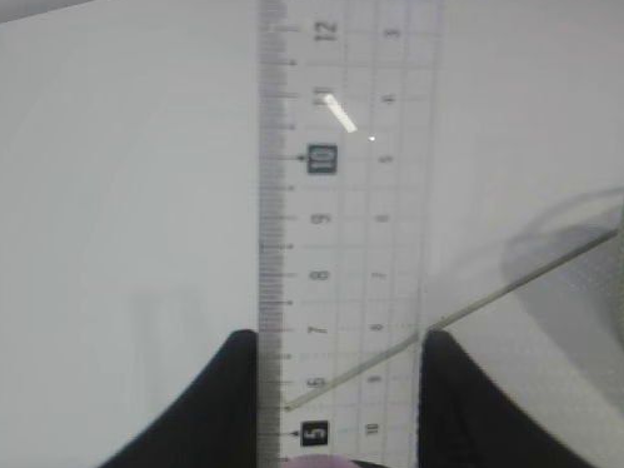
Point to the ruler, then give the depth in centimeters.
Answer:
[347,183], 10.9 centimeters

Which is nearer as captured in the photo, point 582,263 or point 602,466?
point 602,466

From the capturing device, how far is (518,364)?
30.5 centimetres

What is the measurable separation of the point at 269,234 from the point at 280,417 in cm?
3.5

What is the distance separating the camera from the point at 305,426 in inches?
4.66

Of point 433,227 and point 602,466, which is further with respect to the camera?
point 433,227

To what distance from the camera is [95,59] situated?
1.913 feet

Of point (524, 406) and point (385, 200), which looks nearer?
point (385, 200)

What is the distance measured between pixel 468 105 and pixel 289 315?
16.04 inches

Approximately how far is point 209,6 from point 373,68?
1.981 feet

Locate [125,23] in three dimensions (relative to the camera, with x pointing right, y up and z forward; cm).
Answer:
(-19.3, 21.9, 64.1)

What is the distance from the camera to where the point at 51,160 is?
1.524 feet

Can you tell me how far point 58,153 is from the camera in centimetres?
47.1

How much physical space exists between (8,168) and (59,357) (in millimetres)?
194

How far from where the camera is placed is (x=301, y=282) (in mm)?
112

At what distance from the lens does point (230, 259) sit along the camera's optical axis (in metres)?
0.374

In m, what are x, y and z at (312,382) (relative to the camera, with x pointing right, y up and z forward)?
(0.000, -0.028, 0.116)

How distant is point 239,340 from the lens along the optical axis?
0.372ft
